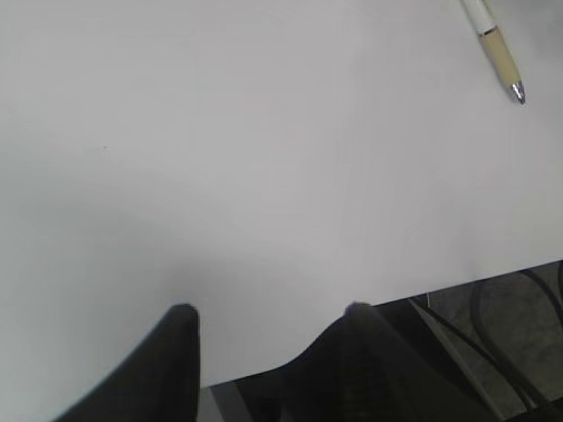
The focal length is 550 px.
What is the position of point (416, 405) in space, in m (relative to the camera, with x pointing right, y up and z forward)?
(0.019, -0.028, 0.080)

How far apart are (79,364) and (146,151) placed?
12.2 cm

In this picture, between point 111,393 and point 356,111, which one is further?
point 356,111

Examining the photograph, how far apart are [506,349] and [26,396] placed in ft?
4.086

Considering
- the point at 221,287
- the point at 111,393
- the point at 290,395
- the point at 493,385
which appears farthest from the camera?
the point at 493,385

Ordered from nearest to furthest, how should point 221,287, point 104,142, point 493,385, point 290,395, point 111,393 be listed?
point 111,393 → point 104,142 → point 221,287 → point 290,395 → point 493,385

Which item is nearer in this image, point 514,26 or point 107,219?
point 107,219

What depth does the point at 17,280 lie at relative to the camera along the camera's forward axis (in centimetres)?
28.6

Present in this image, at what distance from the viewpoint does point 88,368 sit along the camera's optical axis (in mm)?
301

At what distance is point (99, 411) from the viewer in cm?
7.8

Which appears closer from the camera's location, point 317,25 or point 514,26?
point 317,25

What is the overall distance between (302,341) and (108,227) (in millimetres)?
134

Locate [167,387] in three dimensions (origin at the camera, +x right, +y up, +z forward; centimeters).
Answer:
(-1.8, -2.8, 8.8)

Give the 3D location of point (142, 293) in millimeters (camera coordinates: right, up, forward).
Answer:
(-78, -46, 305)

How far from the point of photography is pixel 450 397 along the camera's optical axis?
0.082 m

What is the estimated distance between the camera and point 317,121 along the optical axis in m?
0.325

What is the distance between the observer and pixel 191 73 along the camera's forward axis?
11.84 inches

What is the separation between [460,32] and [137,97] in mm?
201

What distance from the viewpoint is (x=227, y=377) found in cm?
32.4

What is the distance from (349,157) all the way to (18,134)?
0.184m

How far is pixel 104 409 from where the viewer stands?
0.078 m

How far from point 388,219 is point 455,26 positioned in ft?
0.413

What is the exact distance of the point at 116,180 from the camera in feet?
0.968
